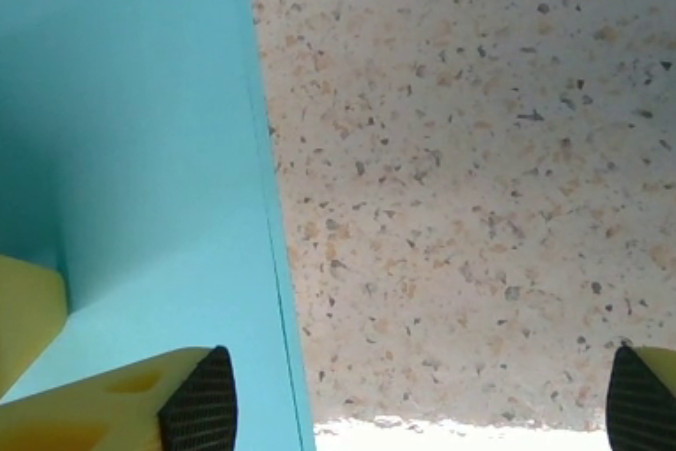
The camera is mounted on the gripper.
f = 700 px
Is the paper at (x=110, y=85) sitting left or right of the fingertips?
Answer:
Left.
How deep is the paper at (x=110, y=85) relative to the fingertips, in the gripper's pointing direction? Round it.
Answer:
~11 centimetres.
